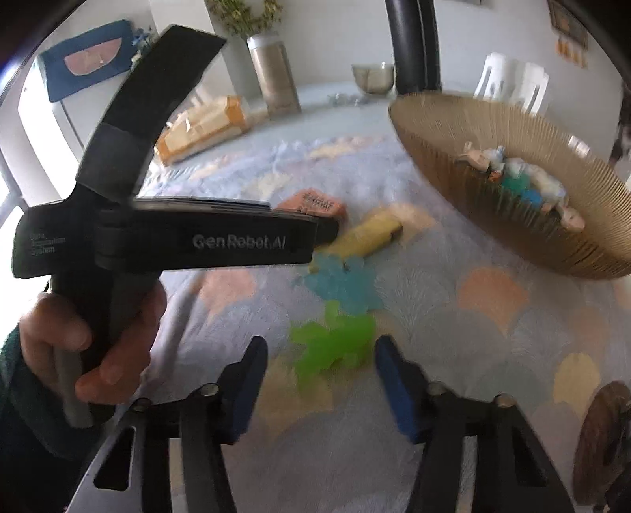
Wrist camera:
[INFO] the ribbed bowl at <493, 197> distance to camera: 8.6 centimetres
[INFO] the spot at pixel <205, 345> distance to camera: 14.3 centimetres
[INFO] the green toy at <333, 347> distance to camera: 11.2 centimetres
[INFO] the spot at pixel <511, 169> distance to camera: 15.9 centimetres
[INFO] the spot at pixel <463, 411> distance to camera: 6.0 centimetres
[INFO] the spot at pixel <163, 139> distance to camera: 34.5 centimetres
